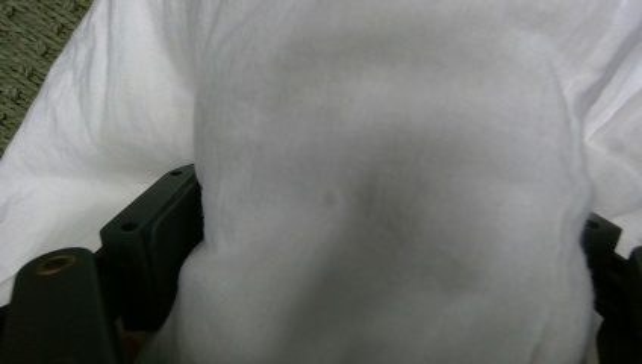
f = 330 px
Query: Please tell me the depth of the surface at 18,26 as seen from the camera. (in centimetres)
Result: 15.9 centimetres
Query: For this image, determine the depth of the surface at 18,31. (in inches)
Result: 6.2 inches
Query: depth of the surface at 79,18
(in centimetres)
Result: 15.9 centimetres
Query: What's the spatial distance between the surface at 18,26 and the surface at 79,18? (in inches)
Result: 1.1 inches
